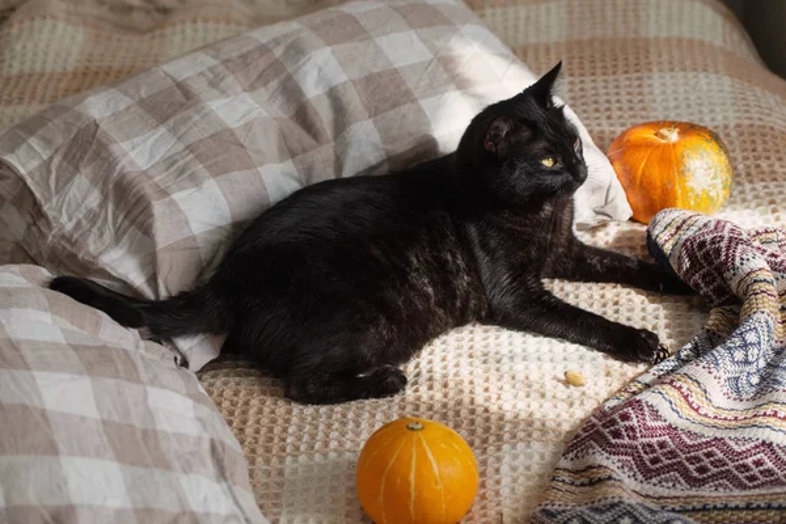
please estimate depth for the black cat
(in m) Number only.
1.71
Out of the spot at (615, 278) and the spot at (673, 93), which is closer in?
spot at (615, 278)
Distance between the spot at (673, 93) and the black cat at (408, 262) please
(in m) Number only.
0.58
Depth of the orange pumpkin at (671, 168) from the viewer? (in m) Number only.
1.85
